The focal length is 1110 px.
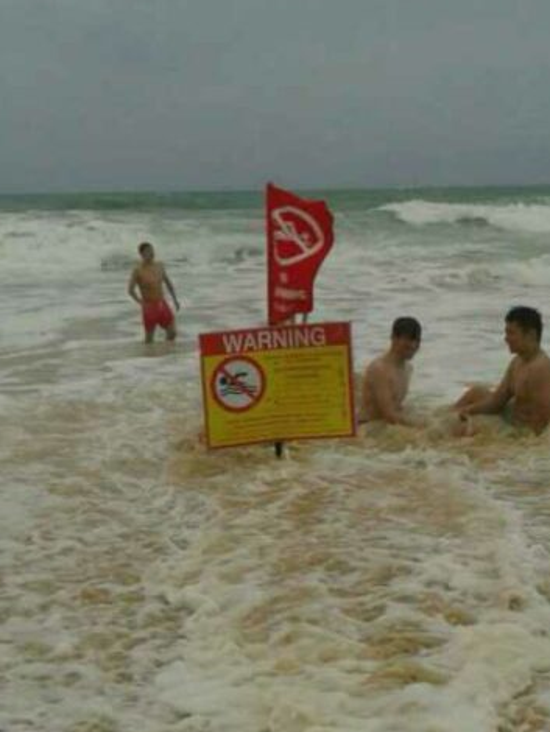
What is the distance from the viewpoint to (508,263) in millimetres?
24257

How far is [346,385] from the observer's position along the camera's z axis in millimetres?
6357

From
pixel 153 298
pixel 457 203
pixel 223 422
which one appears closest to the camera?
pixel 223 422

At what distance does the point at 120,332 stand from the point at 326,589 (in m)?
9.78

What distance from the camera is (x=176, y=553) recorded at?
5.21 meters

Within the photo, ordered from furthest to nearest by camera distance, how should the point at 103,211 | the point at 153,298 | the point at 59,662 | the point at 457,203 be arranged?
the point at 457,203, the point at 103,211, the point at 153,298, the point at 59,662

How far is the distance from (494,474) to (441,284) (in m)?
13.4

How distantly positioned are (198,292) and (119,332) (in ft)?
19.3

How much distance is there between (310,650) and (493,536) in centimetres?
170

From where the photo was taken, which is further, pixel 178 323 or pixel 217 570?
pixel 178 323

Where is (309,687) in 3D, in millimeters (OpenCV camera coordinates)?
(112, 1056, 3653)

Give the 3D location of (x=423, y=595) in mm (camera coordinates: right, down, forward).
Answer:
(599, 931, 4530)

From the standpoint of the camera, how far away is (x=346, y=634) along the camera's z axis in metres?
4.11

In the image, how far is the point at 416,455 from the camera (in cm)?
725

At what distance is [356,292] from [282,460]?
11796mm

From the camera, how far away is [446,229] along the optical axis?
3748 cm

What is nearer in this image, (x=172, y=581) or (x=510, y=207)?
(x=172, y=581)

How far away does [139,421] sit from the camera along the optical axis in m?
8.51

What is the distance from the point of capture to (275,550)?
5194mm

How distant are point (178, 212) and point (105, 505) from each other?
39.1 m

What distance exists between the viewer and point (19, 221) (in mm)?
36285

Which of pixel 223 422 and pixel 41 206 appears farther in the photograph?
pixel 41 206

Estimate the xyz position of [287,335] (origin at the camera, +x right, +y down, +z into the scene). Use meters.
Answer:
(0.07, -0.17, 6.26)
